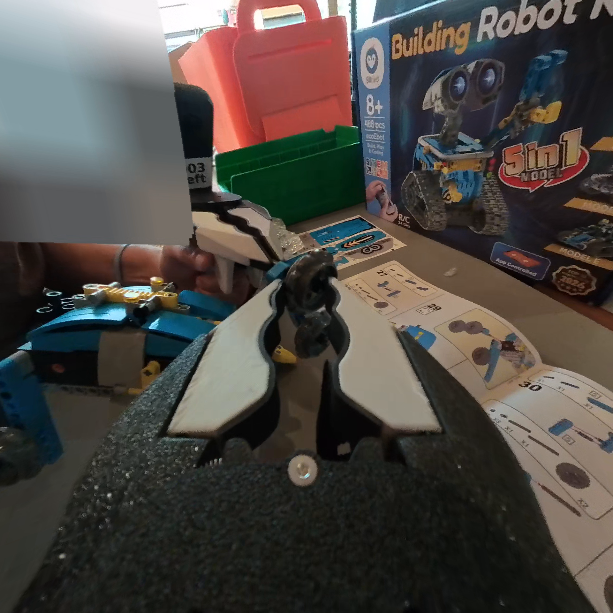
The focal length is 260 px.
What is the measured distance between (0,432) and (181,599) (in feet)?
0.562

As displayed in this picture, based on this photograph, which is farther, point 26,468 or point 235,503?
point 26,468

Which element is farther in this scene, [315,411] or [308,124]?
[308,124]

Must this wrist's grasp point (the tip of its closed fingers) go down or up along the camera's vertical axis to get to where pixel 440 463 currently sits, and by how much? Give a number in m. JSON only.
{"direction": "down", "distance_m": 0.049}

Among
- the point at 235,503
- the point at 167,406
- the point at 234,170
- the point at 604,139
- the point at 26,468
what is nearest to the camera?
the point at 235,503

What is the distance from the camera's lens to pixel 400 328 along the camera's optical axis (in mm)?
232

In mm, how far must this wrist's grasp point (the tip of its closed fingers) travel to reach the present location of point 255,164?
506

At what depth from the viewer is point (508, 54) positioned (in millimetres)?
196

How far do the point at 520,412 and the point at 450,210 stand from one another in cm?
23.5

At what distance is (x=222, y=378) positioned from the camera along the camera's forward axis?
76 mm

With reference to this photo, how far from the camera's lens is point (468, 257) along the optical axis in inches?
12.30

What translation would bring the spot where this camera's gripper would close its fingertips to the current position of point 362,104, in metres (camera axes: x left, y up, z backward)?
(-0.075, 0.252, -0.189)

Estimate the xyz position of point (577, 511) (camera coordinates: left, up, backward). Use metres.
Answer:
(-0.135, -0.102, -0.128)

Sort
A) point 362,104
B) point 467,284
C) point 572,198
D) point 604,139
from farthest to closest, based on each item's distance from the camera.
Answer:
point 362,104 > point 467,284 > point 572,198 > point 604,139

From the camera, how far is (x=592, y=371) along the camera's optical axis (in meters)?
0.190

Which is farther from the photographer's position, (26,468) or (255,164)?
(255,164)

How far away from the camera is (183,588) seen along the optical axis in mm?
38

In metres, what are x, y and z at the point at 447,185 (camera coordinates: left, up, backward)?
(-0.161, 0.138, -0.294)

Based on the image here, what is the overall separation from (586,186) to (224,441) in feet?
0.971

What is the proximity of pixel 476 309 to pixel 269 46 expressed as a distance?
22.47 inches

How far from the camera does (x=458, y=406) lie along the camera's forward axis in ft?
0.223

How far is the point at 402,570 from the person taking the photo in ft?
0.130

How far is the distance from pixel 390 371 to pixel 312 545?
0.048 metres

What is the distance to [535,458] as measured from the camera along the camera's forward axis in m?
0.145

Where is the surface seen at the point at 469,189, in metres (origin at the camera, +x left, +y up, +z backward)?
(-0.174, 0.125, -0.273)

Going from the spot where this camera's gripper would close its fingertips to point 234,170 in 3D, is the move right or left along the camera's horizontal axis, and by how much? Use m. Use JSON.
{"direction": "left", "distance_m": 0.151}

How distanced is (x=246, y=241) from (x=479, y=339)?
0.632 ft
